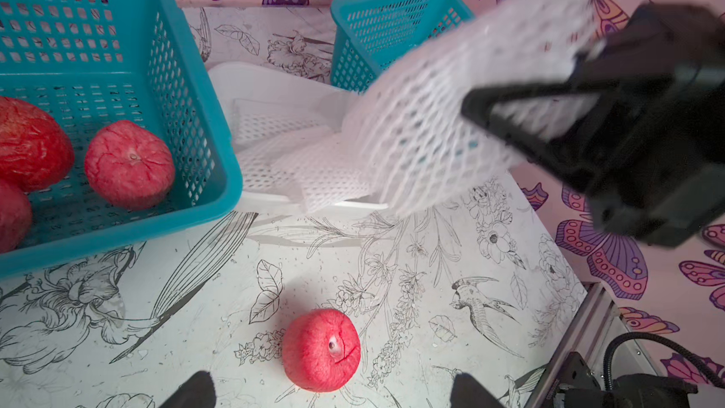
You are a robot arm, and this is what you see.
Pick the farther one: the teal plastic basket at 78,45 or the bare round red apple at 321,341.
The teal plastic basket is further.
